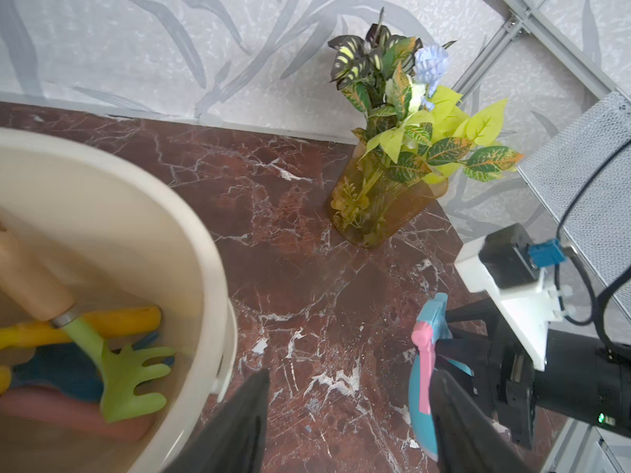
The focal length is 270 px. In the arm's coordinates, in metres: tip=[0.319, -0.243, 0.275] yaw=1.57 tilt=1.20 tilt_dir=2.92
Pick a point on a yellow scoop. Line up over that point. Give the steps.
Yellow scoop: at (132, 321)
Spot straight below the gripper: (225, 435)
Gap right in the picture ~ -0.112 m
Gap up in the picture ~ 0.078 m
Picture right, in the arm's axes = (cos(yaw), sin(yaw)) = (cos(1.57), sin(1.57)) = (0.001, 1.000)
Picture up, in the arm's axes = (-sin(yaw), cos(yaw)) = (-1.000, 0.001)
Move = gap right * picture right + gap up * picture up = -0.112 * (0.001, 1.000) + 0.078 * (-1.000, 0.001) = (-0.078, -0.112) m
New position = tip + move = (0.319, -0.243) + (-0.078, -0.112) = (0.241, -0.355) m
Distance to move = sqrt((-0.078)**2 + (-0.112)**2) = 0.136 m
Lined up to begin with (within 0.02 m)? 0.136 >= 0.02, so no
